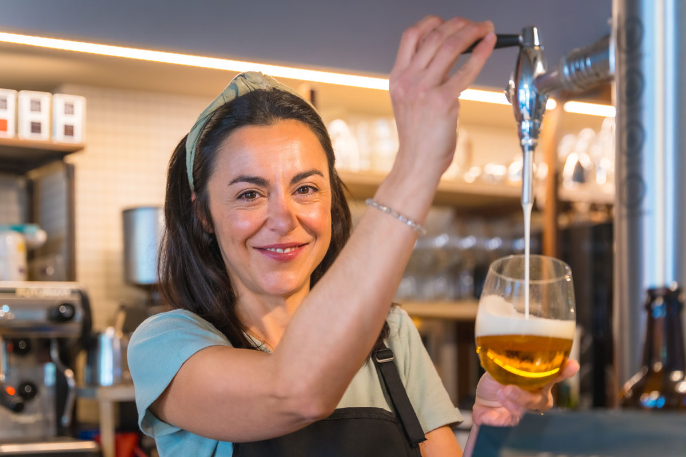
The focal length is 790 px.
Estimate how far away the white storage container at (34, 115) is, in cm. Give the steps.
Edge pixels: (34, 91), (34, 139)
Real size ≈ 20.3 cm
Size in pixels = 139 - 91 = 48 px
Distance from the camera = focal length · real size / size in pixels = 790 · 20.3 / 48 = 334.1 cm
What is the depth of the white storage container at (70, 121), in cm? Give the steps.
Edge pixels: (68, 94), (69, 142)
Real size ≈ 20.6 cm
Size in pixels = √((69 - 68)² + (142 - 94)²) = 48 px
Distance from the camera = focal length · real size / size in pixels = 790 · 20.6 / 48 = 339.0 cm
